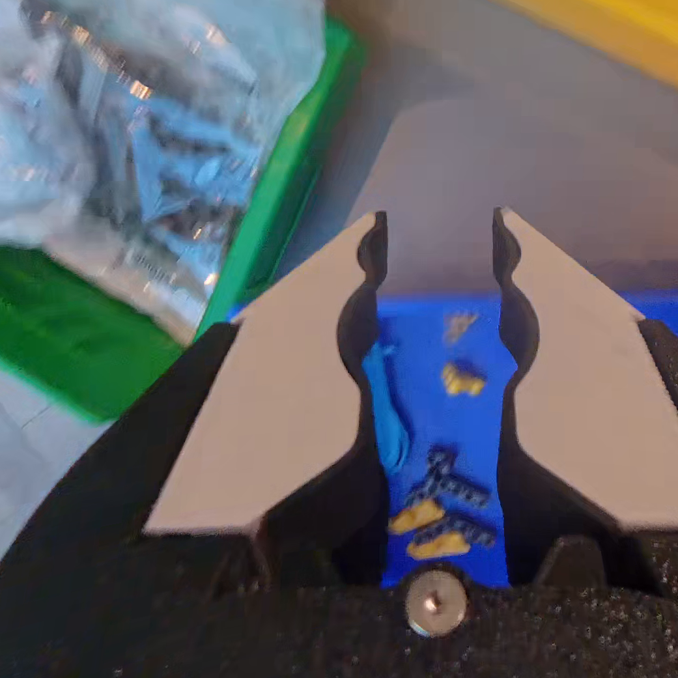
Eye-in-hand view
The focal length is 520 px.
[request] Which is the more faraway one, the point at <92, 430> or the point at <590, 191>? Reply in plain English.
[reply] The point at <92, 430> is the more distant one.
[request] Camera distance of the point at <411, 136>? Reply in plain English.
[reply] Around 28.2 cm.
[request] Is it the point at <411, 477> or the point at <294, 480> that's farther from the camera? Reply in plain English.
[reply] The more distant is the point at <411, 477>.
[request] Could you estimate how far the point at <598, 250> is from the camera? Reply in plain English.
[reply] 25.8 cm.
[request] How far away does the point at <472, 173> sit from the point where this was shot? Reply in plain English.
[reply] Somewhere near 27.3 cm.
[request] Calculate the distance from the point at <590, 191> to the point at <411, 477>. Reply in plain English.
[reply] Just about 20.1 cm.
